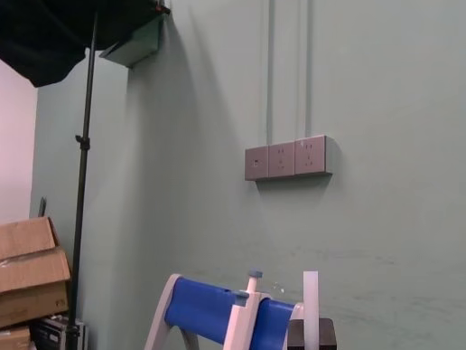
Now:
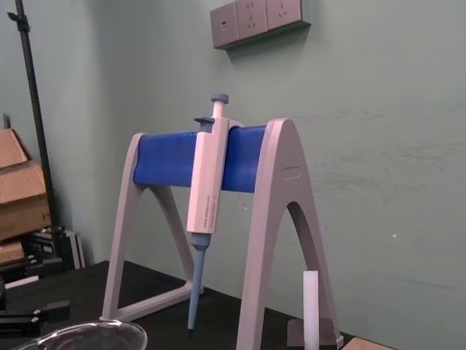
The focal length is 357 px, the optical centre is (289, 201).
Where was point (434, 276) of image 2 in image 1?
out of view
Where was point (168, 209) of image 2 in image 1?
[190, 344]
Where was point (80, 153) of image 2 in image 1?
[105, 246]
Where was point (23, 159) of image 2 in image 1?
[52, 245]
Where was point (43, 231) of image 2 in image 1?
[53, 317]
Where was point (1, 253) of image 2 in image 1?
[7, 339]
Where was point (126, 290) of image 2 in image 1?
out of view
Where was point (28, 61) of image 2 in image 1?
[81, 174]
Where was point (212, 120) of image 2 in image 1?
[247, 295]
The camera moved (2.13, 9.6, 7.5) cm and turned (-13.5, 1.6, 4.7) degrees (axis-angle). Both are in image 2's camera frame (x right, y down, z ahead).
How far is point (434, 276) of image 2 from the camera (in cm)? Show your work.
Same point in image 1: out of view, so can't triangulate
Depth by eye: about 65.4 cm
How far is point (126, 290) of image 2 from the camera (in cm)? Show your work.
Same point in image 1: out of view, so can't triangulate
Depth by eye: about 63.9 cm
